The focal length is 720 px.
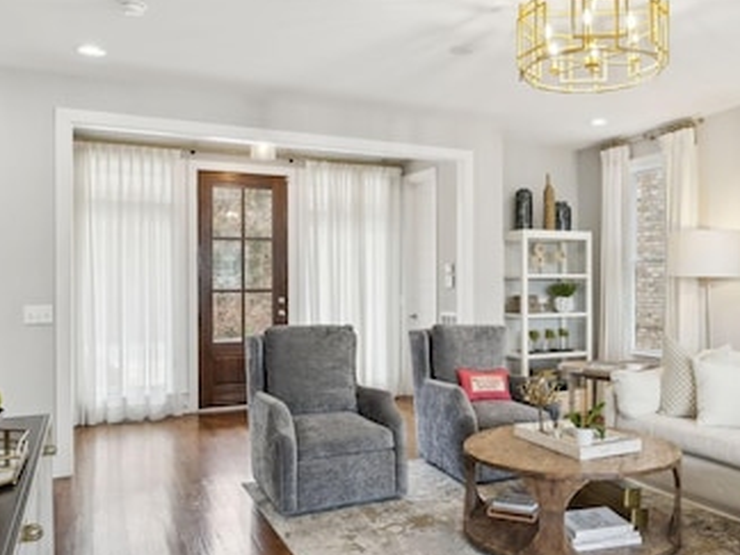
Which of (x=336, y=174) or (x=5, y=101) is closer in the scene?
(x=5, y=101)

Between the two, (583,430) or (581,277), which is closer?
(583,430)

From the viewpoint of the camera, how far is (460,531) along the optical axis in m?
3.48

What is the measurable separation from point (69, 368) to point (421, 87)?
294cm

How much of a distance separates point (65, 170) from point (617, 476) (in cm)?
385

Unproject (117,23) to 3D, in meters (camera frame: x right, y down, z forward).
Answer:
(-1.27, -1.31, 3.96)

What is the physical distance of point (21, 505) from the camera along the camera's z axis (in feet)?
5.90

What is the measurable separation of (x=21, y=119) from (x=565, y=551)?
4.10m

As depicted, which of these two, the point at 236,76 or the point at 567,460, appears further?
the point at 236,76

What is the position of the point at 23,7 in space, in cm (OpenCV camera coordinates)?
(-164, -130, 378)

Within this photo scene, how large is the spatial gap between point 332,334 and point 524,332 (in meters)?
2.38

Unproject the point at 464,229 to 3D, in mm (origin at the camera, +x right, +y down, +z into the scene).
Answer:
(816, -400, 5960)

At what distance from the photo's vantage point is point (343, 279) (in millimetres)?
7368

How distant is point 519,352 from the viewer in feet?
21.0

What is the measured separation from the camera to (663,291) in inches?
237

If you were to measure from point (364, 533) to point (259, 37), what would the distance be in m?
2.68

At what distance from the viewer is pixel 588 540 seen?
2.96m

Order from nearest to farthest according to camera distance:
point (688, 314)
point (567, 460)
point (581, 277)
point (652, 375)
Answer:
point (567, 460), point (652, 375), point (688, 314), point (581, 277)

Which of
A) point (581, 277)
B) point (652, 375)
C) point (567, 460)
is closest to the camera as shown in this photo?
point (567, 460)

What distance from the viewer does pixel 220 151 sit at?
7034 mm

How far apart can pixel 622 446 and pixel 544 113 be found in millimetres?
3249

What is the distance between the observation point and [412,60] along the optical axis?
14.3 feet

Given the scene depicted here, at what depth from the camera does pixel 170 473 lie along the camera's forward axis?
16.0 ft
